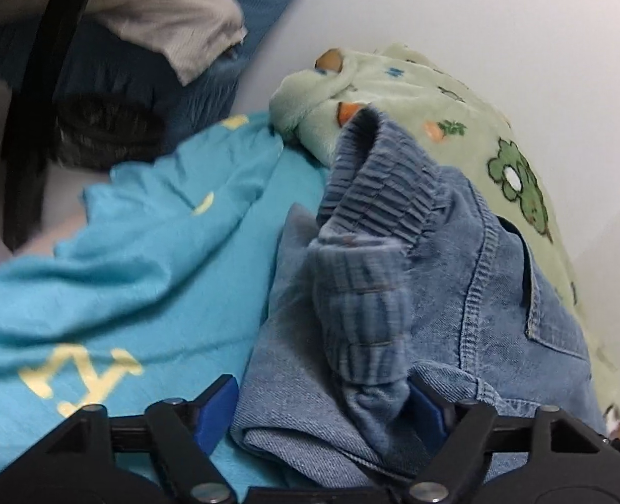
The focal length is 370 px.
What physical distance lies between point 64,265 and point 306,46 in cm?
96.7

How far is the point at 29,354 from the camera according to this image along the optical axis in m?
0.109

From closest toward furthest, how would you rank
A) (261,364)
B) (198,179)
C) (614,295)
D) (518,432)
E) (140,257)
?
(518,432), (261,364), (140,257), (198,179), (614,295)

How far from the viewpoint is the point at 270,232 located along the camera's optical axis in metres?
0.286

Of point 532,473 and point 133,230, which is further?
point 133,230

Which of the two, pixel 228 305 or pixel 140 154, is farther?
pixel 140 154

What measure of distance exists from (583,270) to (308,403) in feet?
4.142

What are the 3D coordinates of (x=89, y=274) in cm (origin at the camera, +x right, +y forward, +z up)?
(-10.0, 14.5, -0.7)

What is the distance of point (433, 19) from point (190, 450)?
1.076 meters

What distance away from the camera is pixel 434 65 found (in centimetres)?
82.1

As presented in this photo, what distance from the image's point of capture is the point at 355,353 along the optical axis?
123 mm

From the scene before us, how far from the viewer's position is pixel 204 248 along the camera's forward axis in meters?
0.200

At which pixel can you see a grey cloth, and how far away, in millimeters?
(173, 12), 503 millimeters

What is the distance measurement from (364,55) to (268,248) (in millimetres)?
515

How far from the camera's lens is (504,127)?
60.2 centimetres

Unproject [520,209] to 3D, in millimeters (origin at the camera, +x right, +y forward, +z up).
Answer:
(321, 498, 73)

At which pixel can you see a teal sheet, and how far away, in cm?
(123, 265), 15.5 cm

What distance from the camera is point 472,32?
0.814 m

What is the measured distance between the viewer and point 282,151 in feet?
1.464

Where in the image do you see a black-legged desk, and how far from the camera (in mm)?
(39, 106), 406 mm
